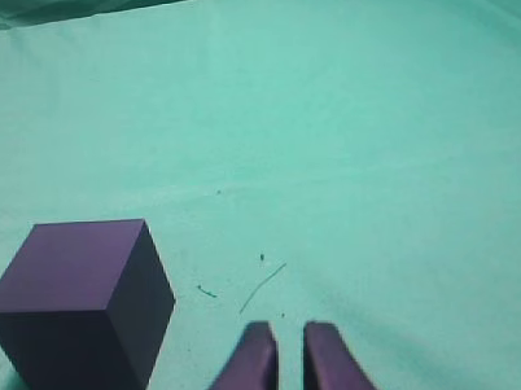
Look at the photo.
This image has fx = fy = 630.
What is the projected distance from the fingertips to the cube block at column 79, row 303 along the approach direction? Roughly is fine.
approx. 11cm
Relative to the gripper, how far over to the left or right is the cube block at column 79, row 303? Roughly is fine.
left by 8cm
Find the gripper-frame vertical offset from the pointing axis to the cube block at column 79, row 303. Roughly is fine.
down by 7cm
